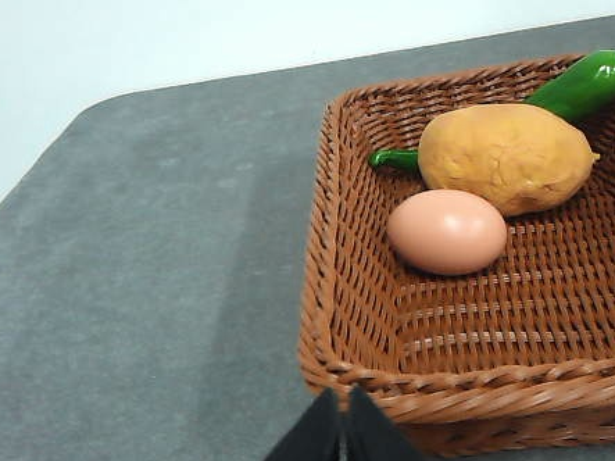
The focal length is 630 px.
Question: Between the point at [418, 338] and the point at [313, 293], which is at greater depth?
Answer: point at [418, 338]

Question: What distance separates the green pepper near [590, 85] from the point at [450, 160]? [centimetres] No need to be exact. Just the number.
Answer: 10

Question: Locate the egg with one point.
Answer: [447, 231]

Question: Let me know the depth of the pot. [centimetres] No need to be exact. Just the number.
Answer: Not in this picture.

Question: Could you estimate how far the point at [583, 3] is from the camera? [centimetres] No need to be exact. Just the number.
Answer: 68

Question: Which is at less depth: the wicker basket near [542, 407] or the point at [61, 231]?
Answer: wicker basket near [542, 407]

